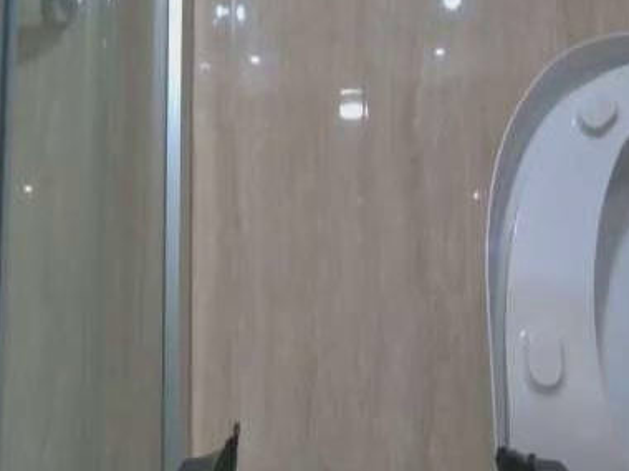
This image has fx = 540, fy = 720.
Which sits in front relative to the camera, the surface at (606, 218) or the surface at (232, 192)?
Answer:
The surface at (606, 218).
Which sits in front relative to the camera, the surface at (522, 331) or the surface at (240, 137)?
Answer:
The surface at (522, 331).
what is distance of the surface at (191, 336) to the camera
In millimeters, please.
Answer:
~822 millimeters.
how far apart the surface at (232, 192) and the surface at (494, 85)
In millimeters, please.
Answer:
~437 millimeters.
What depth would a depth sensor at the camera report for the surface at (257, 124), in millimeters?
Answer:
~894 millimeters.
If I'm looking through this camera, how far away is the surface at (494, 85), in millimeters?
Answer:
~852 millimeters.
